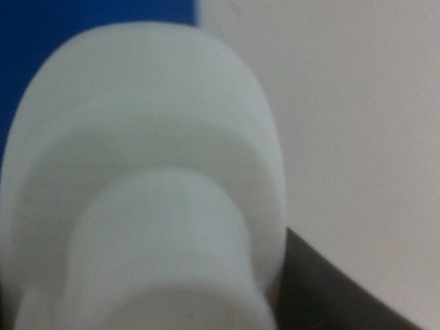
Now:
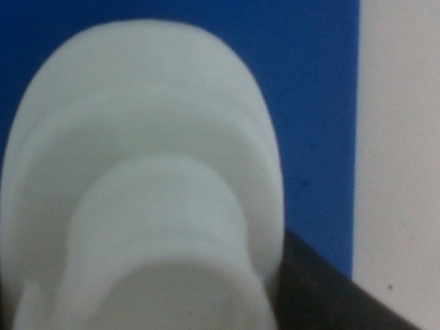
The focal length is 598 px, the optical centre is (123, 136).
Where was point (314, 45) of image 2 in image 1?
out of view
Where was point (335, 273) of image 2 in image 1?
on the gripper
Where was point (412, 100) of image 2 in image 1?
out of view
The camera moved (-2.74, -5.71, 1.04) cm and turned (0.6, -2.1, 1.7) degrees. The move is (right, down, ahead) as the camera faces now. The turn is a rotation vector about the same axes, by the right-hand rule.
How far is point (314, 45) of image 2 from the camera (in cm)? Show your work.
In image 1: out of view, so can't triangulate
Depth ≈ 11.7 cm
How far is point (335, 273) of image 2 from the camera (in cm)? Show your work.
In image 1: it moves with the camera, so can't triangulate
Depth ≈ 9.8 cm
